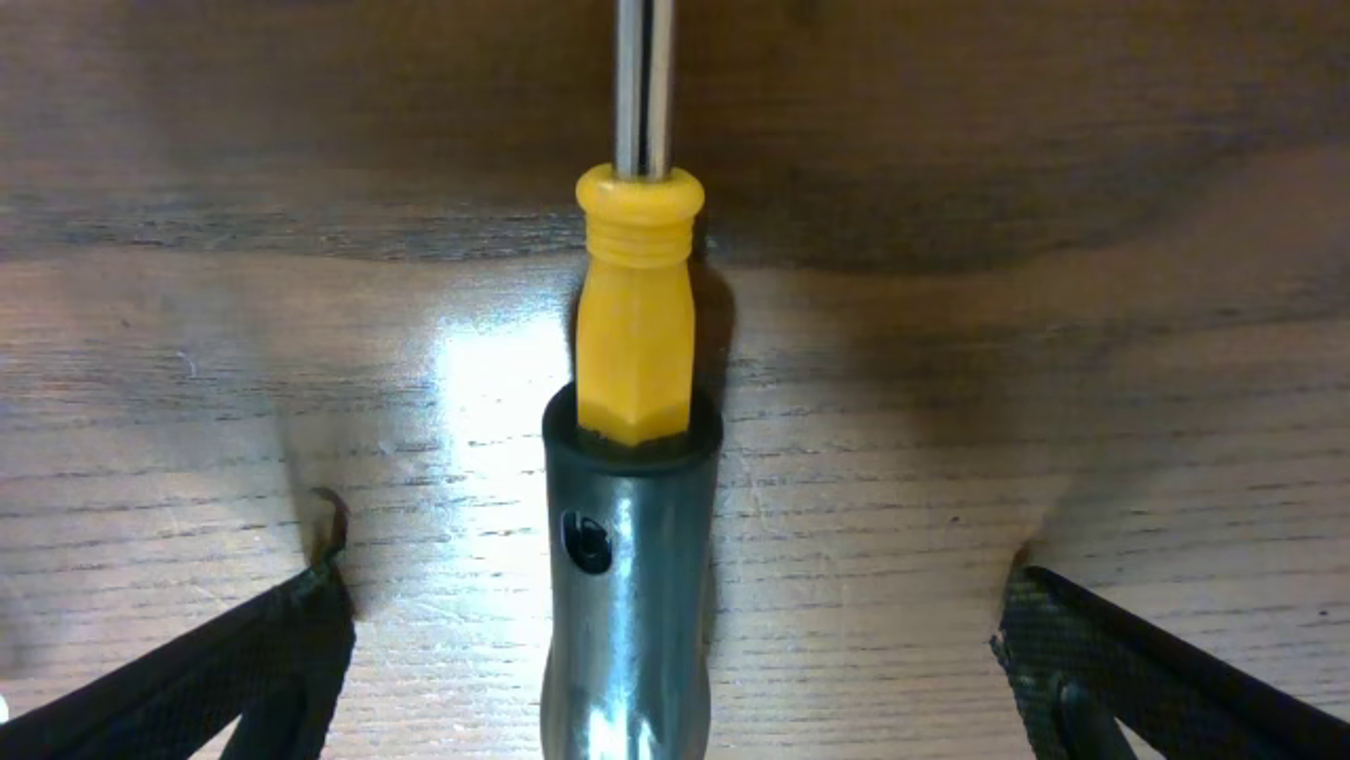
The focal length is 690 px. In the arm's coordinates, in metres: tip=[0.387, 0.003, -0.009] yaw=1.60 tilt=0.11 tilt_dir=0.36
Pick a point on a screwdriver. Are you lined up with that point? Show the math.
Screwdriver: pixel (635, 530)
Spot straight below the gripper: (667, 628)
Gap right in the picture ≈ -0.004 m
Gap up in the picture ≈ 0.032 m
Picture right, in the arm's axes = (cos(yaw), sin(yaw)) = (cos(1.60), sin(1.60)) = (-0.029, 1.000)
Picture up, in the arm's axes = (-sin(yaw), cos(yaw)) = (-1.000, -0.029)
Move = gap right · picture right + gap up · picture up = -0.004 · (-0.029, 1.000) + 0.032 · (-1.000, -0.029) = (-0.032, -0.005) m
Goal = tip + move = (0.387, 0.003) + (-0.032, -0.005) = (0.355, -0.002) m
Length of the move = √((-0.032)² + (-0.005)²) = 0.032 m
Lined up (within 0.02 m)? 0.032 ≥ 0.02, so no
